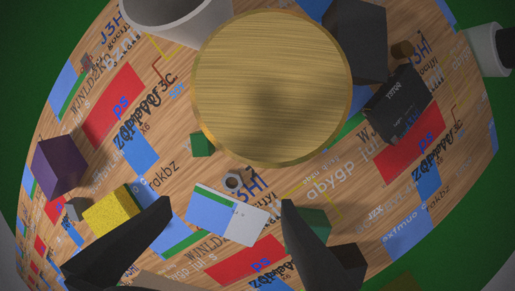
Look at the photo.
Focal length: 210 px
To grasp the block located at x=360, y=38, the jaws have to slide right.
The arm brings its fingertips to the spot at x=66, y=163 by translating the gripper 0.215 metres to the left, 0.010 metres up and 0.050 metres forward.
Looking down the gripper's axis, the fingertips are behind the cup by 0.034 metres.
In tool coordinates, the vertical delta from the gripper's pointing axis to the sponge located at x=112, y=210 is 0.046 metres down.
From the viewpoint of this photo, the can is 0.084 metres away.
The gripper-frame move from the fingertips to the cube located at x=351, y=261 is 0.126 metres to the right, 0.095 metres down and 0.038 metres forward.
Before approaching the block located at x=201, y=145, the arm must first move 0.028 metres to the left and 0.033 metres up.
